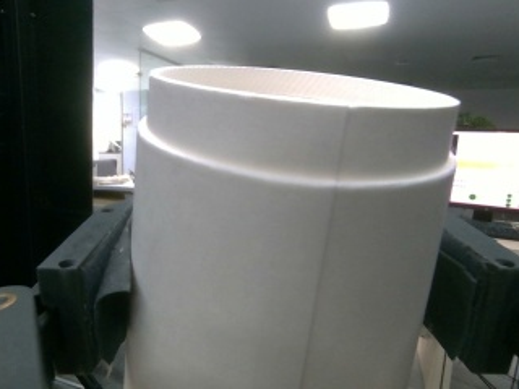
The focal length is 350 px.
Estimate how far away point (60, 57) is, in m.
1.324
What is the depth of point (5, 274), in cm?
140.4
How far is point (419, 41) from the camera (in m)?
4.228
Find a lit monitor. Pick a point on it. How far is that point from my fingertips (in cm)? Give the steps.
Where the fingertips would meet: pixel (262, 215), depth ≈ 11.2 cm
Lit monitor: pixel (514, 174), depth ≈ 154.2 cm
Forward = object depth − fingertip depth = 154.2 − 11.2 = 143.0 cm
Right of the fingertips ≈ 122.8 cm
Down from the fingertips ≈ -9.6 cm
Straight-line distance = √(forward² + right² + down²) = √(143.0² + 122.8² + (-9.6)²) = 188.7 cm
